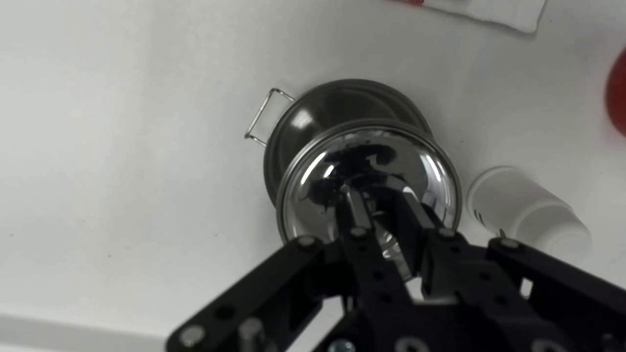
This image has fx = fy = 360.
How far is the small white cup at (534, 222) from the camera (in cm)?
21.2
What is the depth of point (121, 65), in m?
0.22
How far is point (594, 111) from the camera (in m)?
0.24
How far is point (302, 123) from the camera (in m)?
0.21
